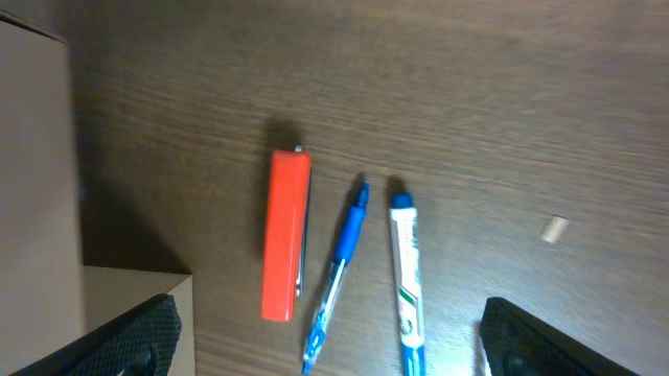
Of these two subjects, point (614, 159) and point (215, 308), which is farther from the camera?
point (215, 308)

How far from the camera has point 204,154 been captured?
23.7 centimetres

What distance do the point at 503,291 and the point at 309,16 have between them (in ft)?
0.725

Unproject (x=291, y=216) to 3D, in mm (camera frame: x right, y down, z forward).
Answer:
(-24, 17, 200)

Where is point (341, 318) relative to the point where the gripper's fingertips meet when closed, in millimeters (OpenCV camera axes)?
(7, 59, 146)

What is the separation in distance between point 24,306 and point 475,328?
24.3 cm

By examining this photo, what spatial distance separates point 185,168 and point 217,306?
0.105 meters

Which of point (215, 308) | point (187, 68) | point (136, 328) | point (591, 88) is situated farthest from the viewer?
point (215, 308)

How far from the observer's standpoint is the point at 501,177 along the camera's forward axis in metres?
0.215

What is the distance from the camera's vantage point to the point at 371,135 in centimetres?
22.2

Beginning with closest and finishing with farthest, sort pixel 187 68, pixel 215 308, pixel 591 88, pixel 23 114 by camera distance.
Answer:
pixel 23 114 → pixel 591 88 → pixel 187 68 → pixel 215 308

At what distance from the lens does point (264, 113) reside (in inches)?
9.01

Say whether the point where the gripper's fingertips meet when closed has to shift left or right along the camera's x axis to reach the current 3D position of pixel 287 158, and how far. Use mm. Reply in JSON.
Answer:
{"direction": "left", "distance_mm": 26}

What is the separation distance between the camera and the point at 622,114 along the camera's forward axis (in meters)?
0.203

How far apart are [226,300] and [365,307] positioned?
10.2 cm

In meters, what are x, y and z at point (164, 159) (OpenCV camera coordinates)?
(-0.119, -0.020, 0.242)

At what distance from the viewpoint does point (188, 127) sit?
9.32 inches

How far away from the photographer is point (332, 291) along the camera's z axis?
23.1 cm

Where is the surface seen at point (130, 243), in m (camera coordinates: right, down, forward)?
(-0.152, 0.043, 0.254)

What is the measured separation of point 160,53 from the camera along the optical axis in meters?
0.232

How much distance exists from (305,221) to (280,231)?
0.029 metres

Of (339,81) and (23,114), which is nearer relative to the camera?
(23,114)

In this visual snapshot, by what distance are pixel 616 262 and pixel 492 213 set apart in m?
0.083

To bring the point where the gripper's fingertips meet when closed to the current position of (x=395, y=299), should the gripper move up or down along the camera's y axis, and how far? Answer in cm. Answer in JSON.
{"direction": "down", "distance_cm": 4.3}

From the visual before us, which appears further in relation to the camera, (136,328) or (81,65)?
(81,65)

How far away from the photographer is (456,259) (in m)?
0.225

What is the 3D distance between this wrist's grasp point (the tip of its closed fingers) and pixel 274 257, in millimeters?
112
